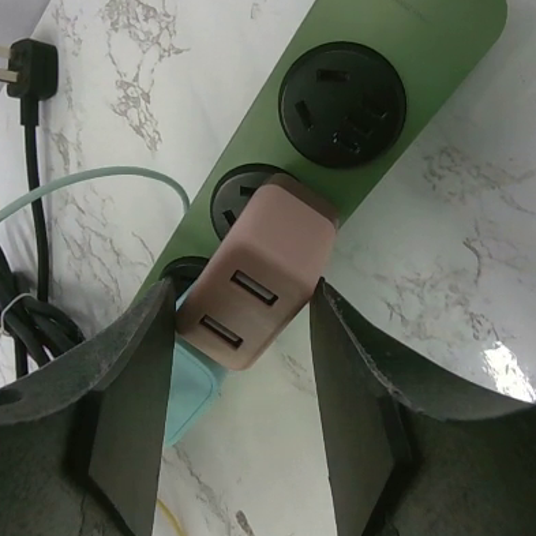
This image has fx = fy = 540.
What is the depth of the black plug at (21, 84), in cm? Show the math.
Physical size ≈ 4.9 cm
Edges: (21, 40), (21, 120)
Size in the image = 120 - 40 = 80 px
Depth = focal length · physical size / size in the image = 540 · 4.9 / 80 = 33.1 cm
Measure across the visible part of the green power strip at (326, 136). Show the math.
Physical size ≈ 4.2 cm
Edges: (259, 93), (383, 173)
Size in the image = √((383 - 259)² + (173 - 93)²) = 148 px
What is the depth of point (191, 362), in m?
0.148
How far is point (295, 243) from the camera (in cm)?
13.9
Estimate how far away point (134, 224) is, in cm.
29.0
